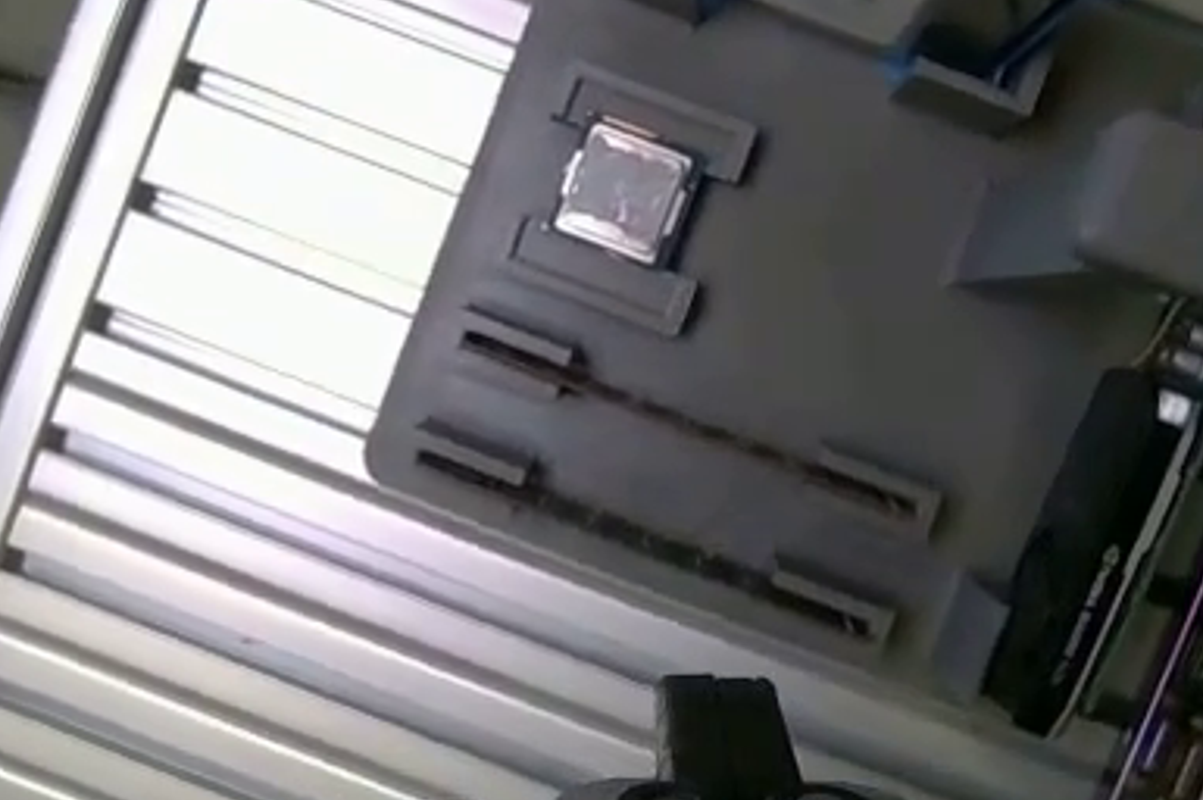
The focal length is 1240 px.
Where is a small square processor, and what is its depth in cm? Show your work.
Position in the image: (623, 189)
Edge pixels: (566, 169), (682, 214)
Size in the image = sqrt((682 - 566)^2 + (214 - 169)^2) = 124 px
Actual size: about 3.5 cm
Depth = focal length * actual size / size in the image = 1240 * 3.5 / 124 = 35.0 cm
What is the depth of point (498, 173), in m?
0.362
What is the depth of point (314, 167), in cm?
37.2
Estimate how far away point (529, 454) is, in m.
0.362
